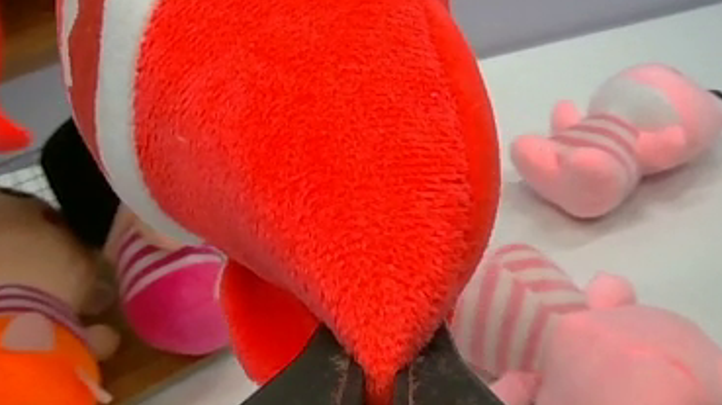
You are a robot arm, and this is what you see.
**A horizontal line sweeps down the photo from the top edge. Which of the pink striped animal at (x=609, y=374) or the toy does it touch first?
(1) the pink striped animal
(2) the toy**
(2) the toy

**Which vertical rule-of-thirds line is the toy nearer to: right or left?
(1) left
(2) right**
(2) right

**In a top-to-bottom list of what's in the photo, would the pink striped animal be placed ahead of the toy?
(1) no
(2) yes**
(1) no

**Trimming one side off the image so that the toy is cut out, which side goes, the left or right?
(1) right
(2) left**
(1) right

